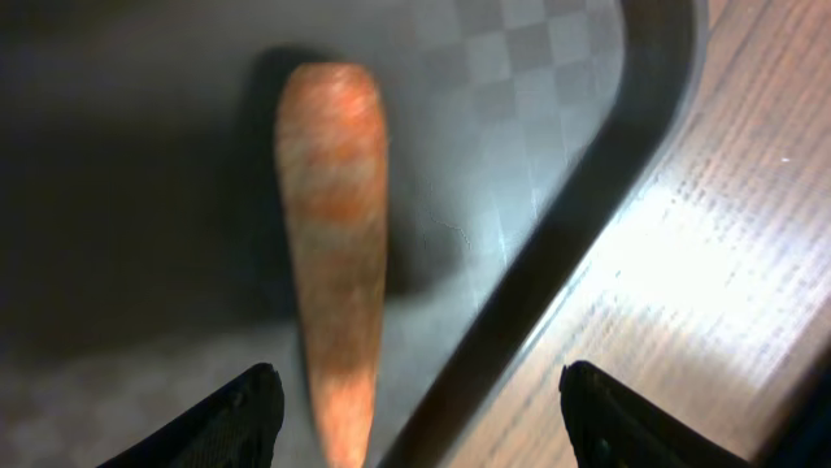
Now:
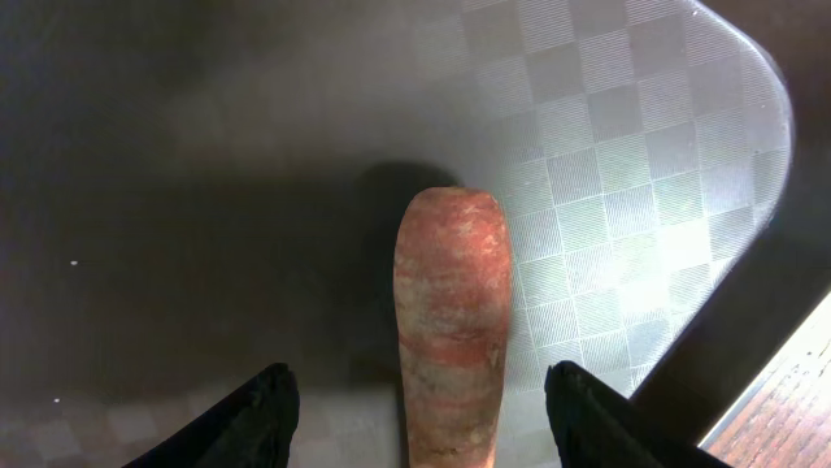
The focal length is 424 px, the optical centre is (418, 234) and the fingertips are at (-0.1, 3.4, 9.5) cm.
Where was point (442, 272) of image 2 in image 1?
[316, 129]
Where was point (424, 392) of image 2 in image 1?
[308, 253]
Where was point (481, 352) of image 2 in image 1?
[357, 209]
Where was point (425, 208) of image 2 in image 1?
[300, 75]
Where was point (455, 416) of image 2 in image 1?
[337, 273]
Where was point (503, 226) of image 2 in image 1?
[374, 94]
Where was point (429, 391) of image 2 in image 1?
[312, 251]
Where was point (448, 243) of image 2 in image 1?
[321, 102]
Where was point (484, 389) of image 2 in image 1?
[363, 247]
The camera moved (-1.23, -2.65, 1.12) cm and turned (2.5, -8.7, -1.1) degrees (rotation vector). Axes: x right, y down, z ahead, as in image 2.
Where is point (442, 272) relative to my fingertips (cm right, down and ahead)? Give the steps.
In image 1: (316, 129)
Lens distortion: small
With the camera's turn undone = (316, 129) rotated by (-2.5, 8.7, 1.1) degrees = (385, 149)
Disparity in y = 149 - 272 = -123 px
Pixels from centre = 149 - 234 = -85 px
Depth = (focal length * move down - pixels from centre * move ahead) / disparity = (424 * (-2.65) - (-85) * 1.12) / (-123) = (-1123.6 - (-95.2)) / (-123) = -1028.4 / (-123) = 8.4 cm
Right of the camera = (x - centre x) * depth / focal length = (442 - 418) * 8.4 / 424 = 0.5 cm
Down from the camera = (y - centre y) * depth / focal length = (272 - 234) * 8.4 / 424 = 0.8 cm
From the fingertips = (right, down, depth) - fingertips = (0.5, 0.8, 8.4) - (-0.1, 3.4, 9.5) = (0.6, -2.6, -1.1) cm
Would the fingertips close on that exact spot? no
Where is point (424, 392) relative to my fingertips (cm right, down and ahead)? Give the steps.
In image 1: (308, 253)
Lens distortion: small
With the camera's turn undone = (308, 253) rotated by (-2.5, 8.7, 1.1) degrees = (374, 269)
Disparity in y = 269 - 392 = -123 px
Pixels from centre = 269 - 234 = 35 px
Depth = (focal length * move down - pixels from centre * move ahead) / disparity = (424 * (-2.65) - 35 * 1.12) / (-123) = (-1123.6 - 39.2) / (-123) = -1162.8 / (-123) = 9.5 cm
Right of the camera = (x - centre x) * depth / focal length = (424 - 418) * 9.5 / 424 = 0.1 cm
Down from the camera = (y - centre y) * depth / focal length = (392 - 234) * 9.5 / 424 = 3.5 cm
From the fingertips = (right, down, depth) - fingertips = (0.1, 3.5, 9.5) - (-0.1, 3.4, 9.5) = (0.2, 0.1, 0.0) cm
Would the fingertips close on that exact spot? yes
